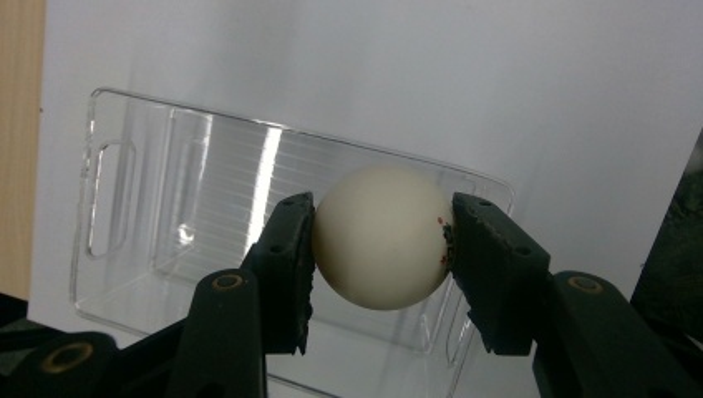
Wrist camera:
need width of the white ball 3.0 cm.
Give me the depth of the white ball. 7.8 cm.
